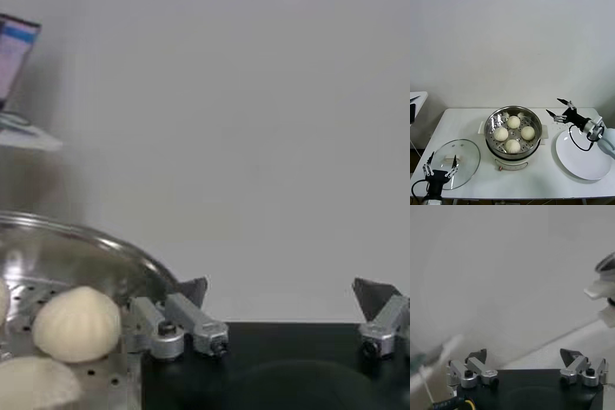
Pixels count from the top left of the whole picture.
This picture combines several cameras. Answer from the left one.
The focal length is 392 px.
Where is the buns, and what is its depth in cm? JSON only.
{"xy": [76, 322], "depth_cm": 34.2}
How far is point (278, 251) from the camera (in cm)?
57.2
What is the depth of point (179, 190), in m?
0.721
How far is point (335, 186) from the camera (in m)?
0.519
